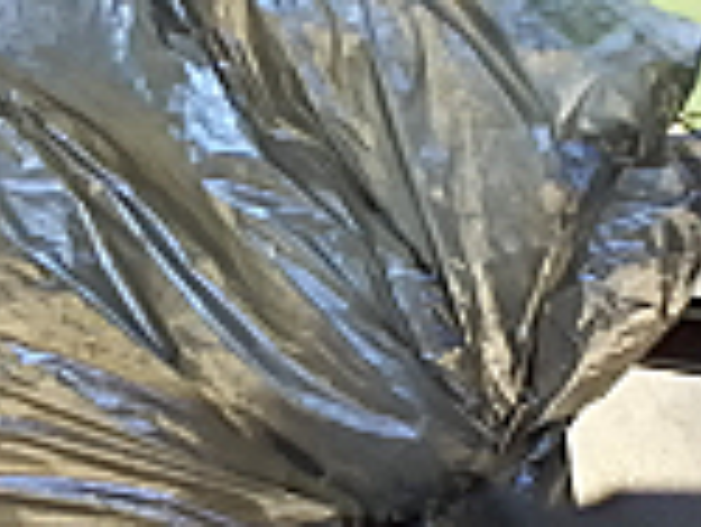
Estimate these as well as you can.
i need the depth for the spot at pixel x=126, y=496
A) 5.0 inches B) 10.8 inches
A
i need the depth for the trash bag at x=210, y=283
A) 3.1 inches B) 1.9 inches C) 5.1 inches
C
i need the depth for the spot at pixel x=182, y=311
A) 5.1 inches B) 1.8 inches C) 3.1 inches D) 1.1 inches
A
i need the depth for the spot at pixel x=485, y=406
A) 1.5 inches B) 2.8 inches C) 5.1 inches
C
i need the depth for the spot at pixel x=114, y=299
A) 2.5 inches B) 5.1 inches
B
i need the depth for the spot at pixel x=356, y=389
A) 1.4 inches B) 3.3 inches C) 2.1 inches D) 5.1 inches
D
